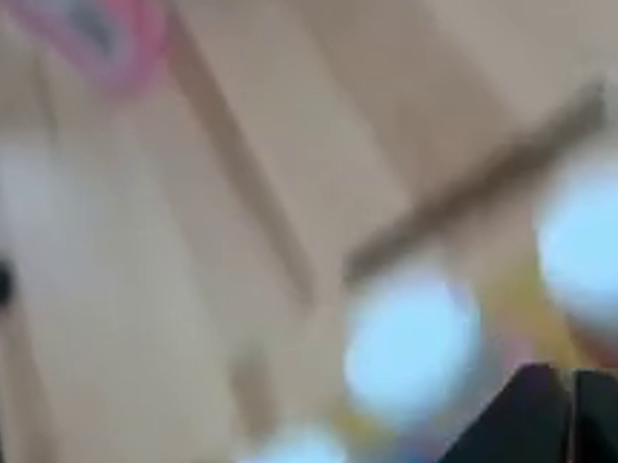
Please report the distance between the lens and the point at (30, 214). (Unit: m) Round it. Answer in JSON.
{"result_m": 0.46}

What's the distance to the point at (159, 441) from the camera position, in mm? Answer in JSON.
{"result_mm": 338}

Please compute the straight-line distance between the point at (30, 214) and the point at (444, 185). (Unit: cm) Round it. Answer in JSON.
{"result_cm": 22}

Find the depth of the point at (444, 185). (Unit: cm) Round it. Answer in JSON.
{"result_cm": 32}

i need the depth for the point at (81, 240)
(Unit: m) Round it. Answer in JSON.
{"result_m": 0.42}

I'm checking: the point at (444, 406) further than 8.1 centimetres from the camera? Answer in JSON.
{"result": true}

